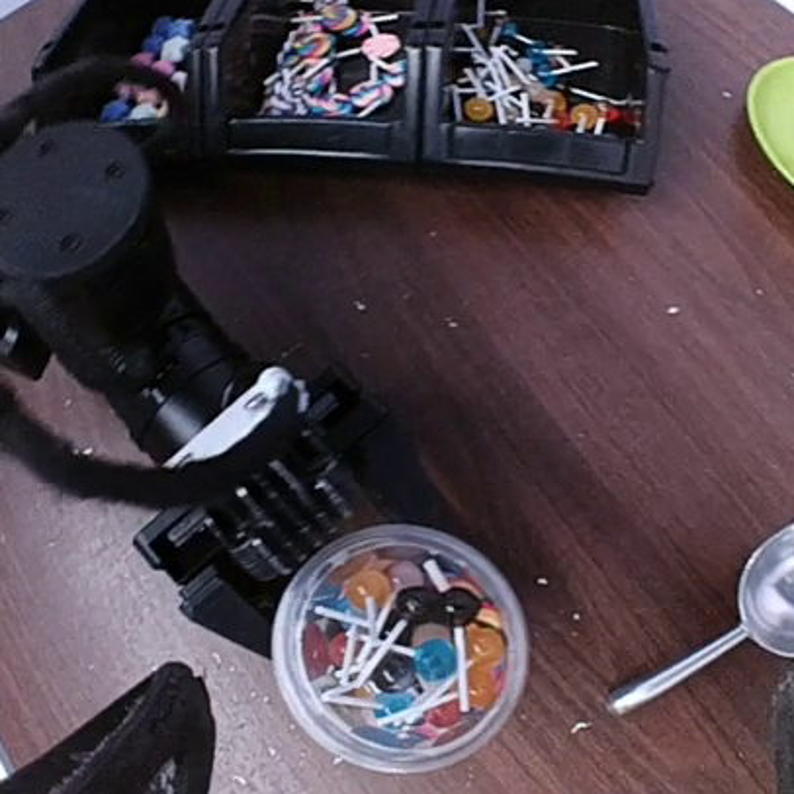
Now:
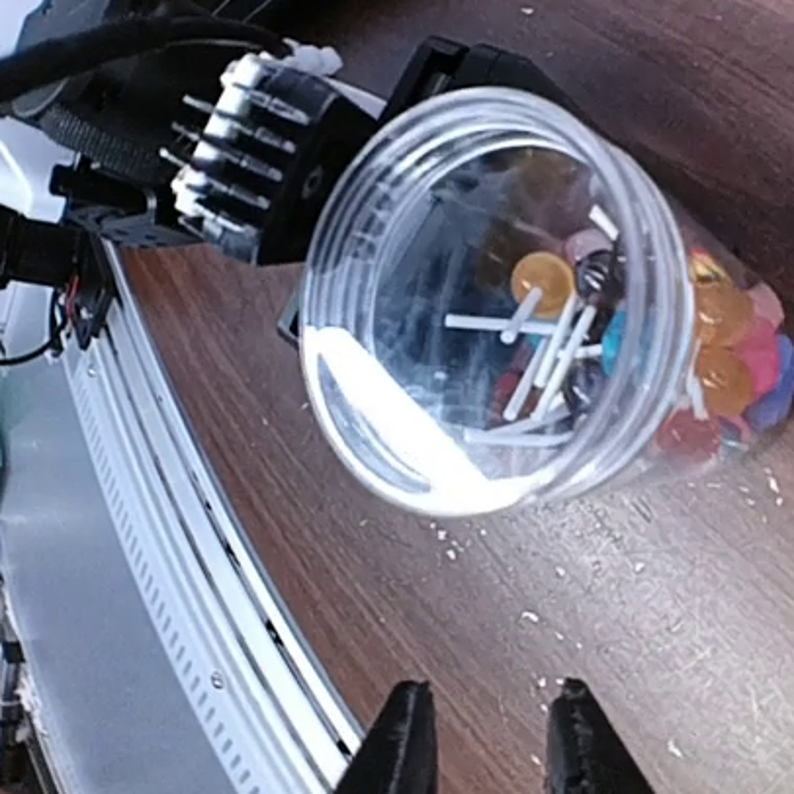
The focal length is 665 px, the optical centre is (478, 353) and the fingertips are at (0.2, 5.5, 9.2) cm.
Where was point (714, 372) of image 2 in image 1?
[480, 686]
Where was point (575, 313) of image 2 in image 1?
[391, 619]
